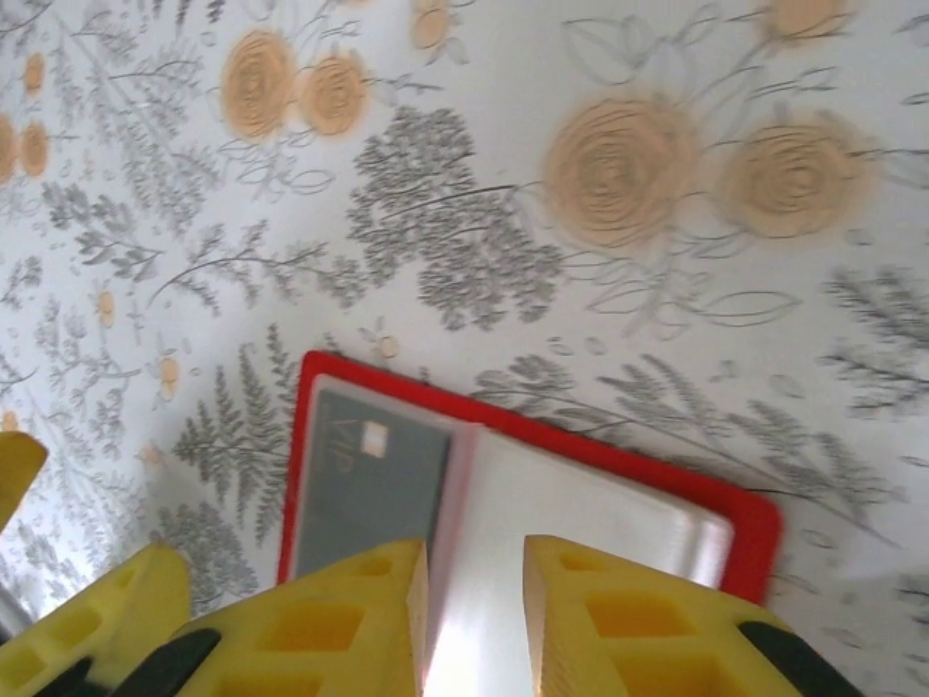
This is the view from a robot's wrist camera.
Q: I need the approach-axis distance from the fingertips to the dark card. No need to be exact. Tell me briefly.
A: 84 millimetres forward.
Q: Which way is the dark card, left or right of the gripper jaws? Tell me briefly.
A: Left, judging by the image.
